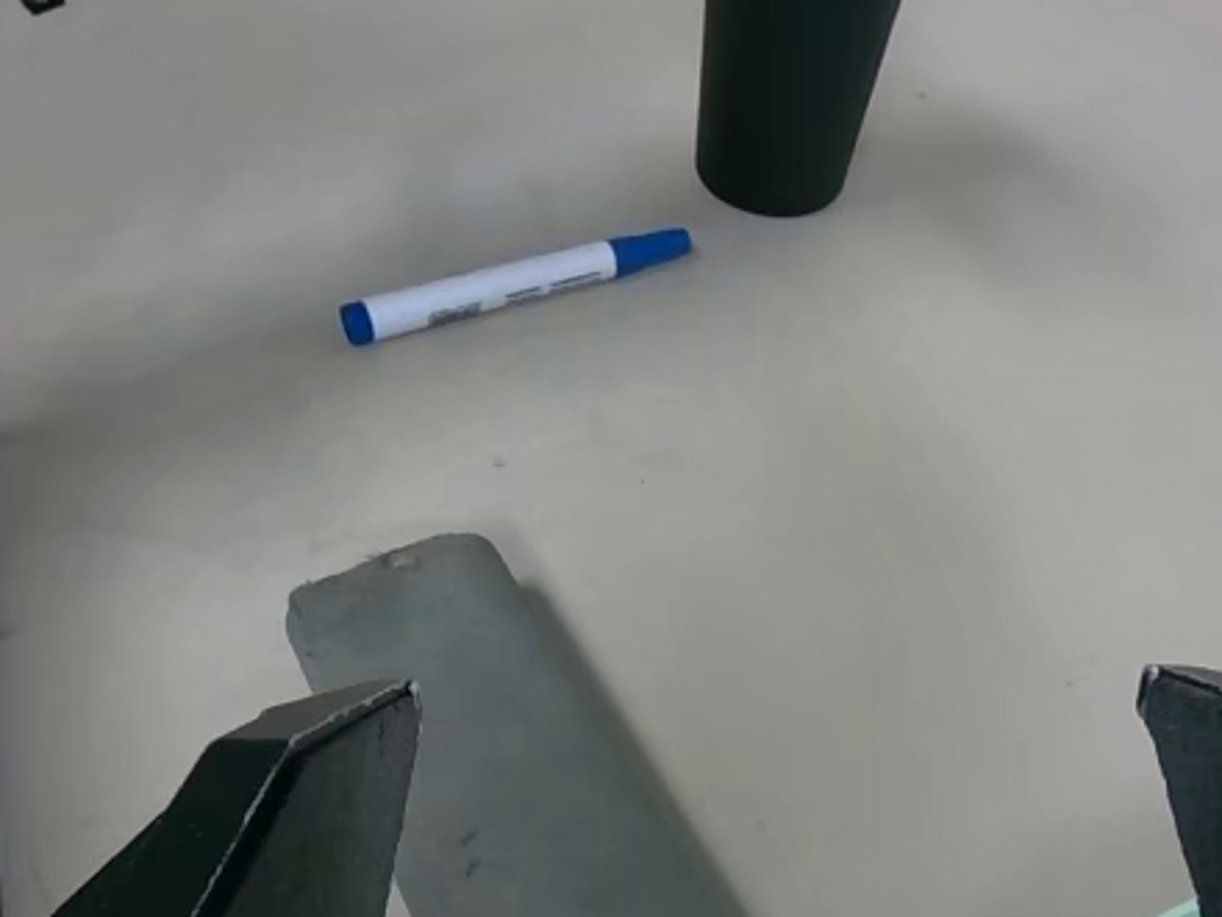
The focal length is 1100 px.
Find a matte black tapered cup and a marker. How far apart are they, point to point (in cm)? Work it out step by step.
Matte black tapered cup: at (798, 1), depth ≈ 34.3 cm
Marker: at (529, 279), depth ≈ 35.6 cm
Gap across the image ≈ 12.0 cm
Depth gap = 35.6 - 34.3 = 1.3 cm
Straight-line distance = √(gap across the image² + depth gap²) = √(12.0² + 1.3²) = 12.1 cm
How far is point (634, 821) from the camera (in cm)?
24.6
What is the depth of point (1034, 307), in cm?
37.4
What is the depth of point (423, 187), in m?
0.395
